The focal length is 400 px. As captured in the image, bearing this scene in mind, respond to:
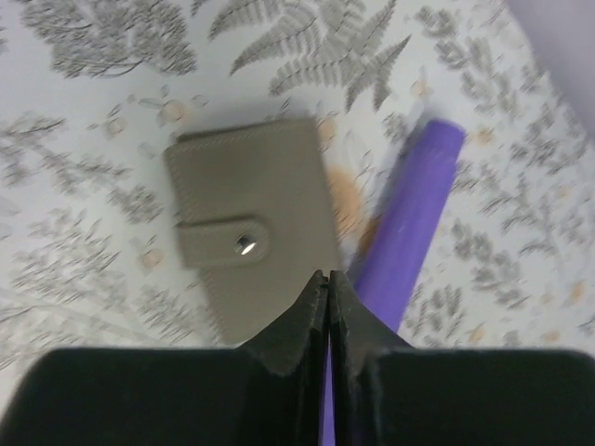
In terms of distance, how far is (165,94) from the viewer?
0.644 feet

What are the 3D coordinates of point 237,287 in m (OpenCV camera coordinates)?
(-0.030, 0.033, 0.206)

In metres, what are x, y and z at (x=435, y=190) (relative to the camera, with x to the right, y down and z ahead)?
(0.079, -0.018, 0.224)

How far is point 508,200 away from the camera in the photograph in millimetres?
283

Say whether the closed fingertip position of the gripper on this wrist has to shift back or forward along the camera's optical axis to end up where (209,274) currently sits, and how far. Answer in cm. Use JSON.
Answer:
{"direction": "forward", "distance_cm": 5.0}

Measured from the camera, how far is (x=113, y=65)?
18.7 cm

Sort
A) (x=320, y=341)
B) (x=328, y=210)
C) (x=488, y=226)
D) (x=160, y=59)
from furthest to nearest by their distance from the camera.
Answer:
(x=488, y=226)
(x=328, y=210)
(x=160, y=59)
(x=320, y=341)

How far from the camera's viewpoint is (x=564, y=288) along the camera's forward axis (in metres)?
0.323

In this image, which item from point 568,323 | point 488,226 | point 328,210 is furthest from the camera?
point 568,323

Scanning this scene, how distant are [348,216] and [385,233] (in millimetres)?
25

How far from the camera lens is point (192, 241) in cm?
19.5

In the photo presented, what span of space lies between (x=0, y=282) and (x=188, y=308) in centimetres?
8.1

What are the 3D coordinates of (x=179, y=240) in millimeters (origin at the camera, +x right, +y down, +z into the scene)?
(-55, 8, 194)

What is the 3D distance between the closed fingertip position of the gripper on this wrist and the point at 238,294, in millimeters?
74

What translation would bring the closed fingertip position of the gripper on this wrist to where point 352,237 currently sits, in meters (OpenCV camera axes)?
(0.022, -0.011, 0.095)

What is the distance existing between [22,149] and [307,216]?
0.130m

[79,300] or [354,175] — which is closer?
[79,300]

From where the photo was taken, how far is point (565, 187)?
0.302 meters

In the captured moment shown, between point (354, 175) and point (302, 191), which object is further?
point (354, 175)

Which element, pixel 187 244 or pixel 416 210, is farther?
pixel 416 210

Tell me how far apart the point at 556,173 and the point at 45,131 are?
331 millimetres

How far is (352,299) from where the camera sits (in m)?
0.110

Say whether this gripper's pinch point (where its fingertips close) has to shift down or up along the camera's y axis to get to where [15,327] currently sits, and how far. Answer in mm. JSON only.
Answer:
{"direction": "down", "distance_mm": 27}

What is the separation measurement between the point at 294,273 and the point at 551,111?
0.761 feet

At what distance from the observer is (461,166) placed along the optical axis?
0.867 ft

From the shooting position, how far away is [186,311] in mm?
216

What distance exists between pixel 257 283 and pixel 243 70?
0.358 ft
